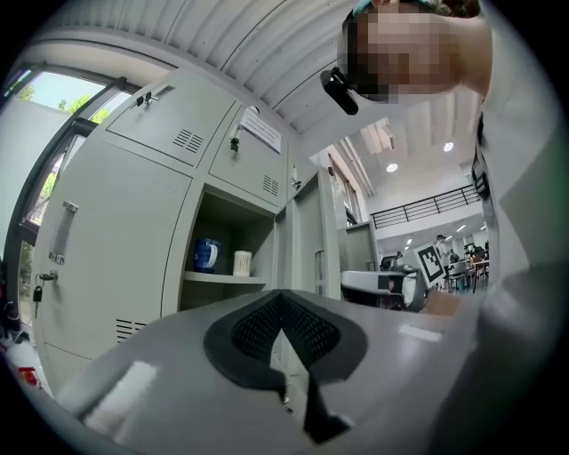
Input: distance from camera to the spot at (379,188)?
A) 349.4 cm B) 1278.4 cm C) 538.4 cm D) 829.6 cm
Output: C
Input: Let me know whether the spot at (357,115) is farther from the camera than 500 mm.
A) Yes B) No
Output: A
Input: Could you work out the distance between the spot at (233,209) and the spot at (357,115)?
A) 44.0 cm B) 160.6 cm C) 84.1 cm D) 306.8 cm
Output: B
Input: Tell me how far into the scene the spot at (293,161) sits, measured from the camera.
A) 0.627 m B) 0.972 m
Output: A
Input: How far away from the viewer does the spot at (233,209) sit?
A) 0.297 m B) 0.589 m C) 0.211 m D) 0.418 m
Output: D
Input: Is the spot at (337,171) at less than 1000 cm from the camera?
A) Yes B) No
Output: A
